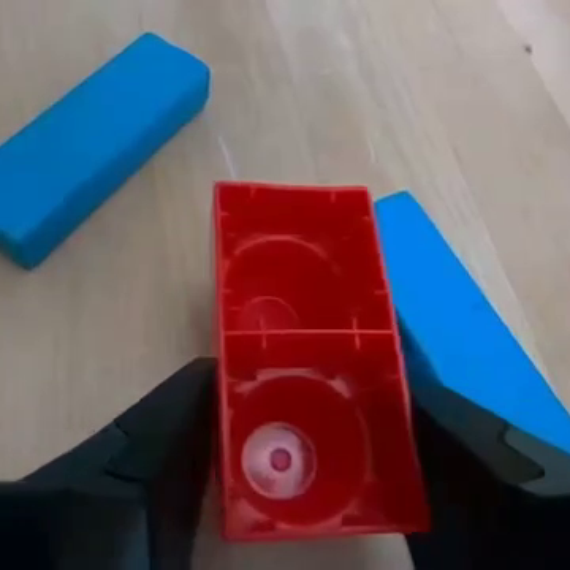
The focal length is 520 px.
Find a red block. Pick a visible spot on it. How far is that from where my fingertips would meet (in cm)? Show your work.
Where the fingertips would meet: at (292, 374), depth ≈ 10.9 cm
Red block: at (320, 467), depth ≈ 8.9 cm
Ahead = object depth − fingertip depth = 8.9 − 10.9 = -2.0 cm
Right of the fingertips ≈ 0.3 cm
Down from the fingertips ≈ 1.3 cm
Distance = √(ahead² + right² + down²) = √((-2.0)² + 0.3² + 1.3²) = 2.4 cm
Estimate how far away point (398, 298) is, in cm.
12.2
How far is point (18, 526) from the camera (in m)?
0.036
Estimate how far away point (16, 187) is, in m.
0.122
